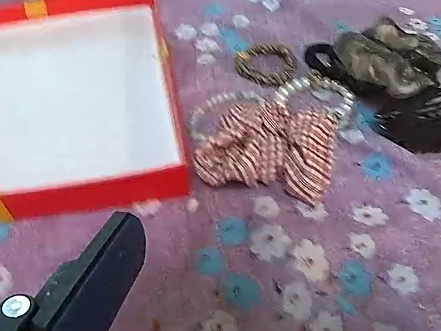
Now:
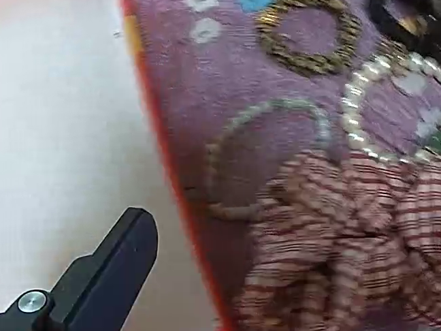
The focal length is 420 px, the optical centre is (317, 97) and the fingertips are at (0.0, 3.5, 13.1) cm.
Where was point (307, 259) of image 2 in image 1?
[232, 134]
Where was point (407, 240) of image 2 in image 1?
[289, 139]
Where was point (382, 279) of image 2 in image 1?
[272, 156]
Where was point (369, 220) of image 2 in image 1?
[269, 128]
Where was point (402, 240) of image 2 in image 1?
[285, 139]
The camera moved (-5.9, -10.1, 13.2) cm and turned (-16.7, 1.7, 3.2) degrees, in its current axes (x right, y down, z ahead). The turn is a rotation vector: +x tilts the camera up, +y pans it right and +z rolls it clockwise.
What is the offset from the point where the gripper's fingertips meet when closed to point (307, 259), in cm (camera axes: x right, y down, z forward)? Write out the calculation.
In image 1: (232, 134)
Lens distortion: small
Without the rotation = (232, 134) rotated by (16.7, -1.7, -3.2) degrees = (216, 15)
Parallax in y = 15 - 259 = -244 px
Pixels from centre = 15 - 97 = -82 px
Depth = (focal length · move down - pixels from centre · move ahead) / parallax = (420 · (-10.1) - (-82) · 13.2) / (-244) = (-4242 - (-1082.4)) / (-244) = -3159.6 / (-244) = 12.9 cm
Right of the camera ≈ -0.3 cm
Down from the camera ≈ 5.3 cm
Offset = (right, down, depth) - fingertips = (-0.3, 5.3, 12.9) - (0.0, 3.5, 13.1) = (-0.3, 1.8, -0.2) cm
Between the fingers? maybe
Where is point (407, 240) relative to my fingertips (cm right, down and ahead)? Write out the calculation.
In image 1: (289, 139)
Lens distortion: significant, but it mostly cancels in the depth
Without the rotation = (289, 139) rotated by (16.7, -1.7, -3.2) degrees = (275, 17)
Parallax in y = 17 - 240 = -223 px
Pixels from centre = 17 - 97 = -80 px
Depth = (focal length · move down - pixels from centre · move ahead) / parallax = (420 · (-10.1) - (-80) · 13.2) / (-223) = (-4242 - (-1056)) / (-223) = -3186 / (-223) = 14.3 cm
Right of the camera ≈ 3.3 cm
Down from the camera ≈ 5.2 cm
Offset = (right, down, depth) - fingertips = (3.3, 5.2, 14.3) - (0.0, 3.5, 13.1) = (3.3, 1.7, 1.2) cm
Between the fingers? no
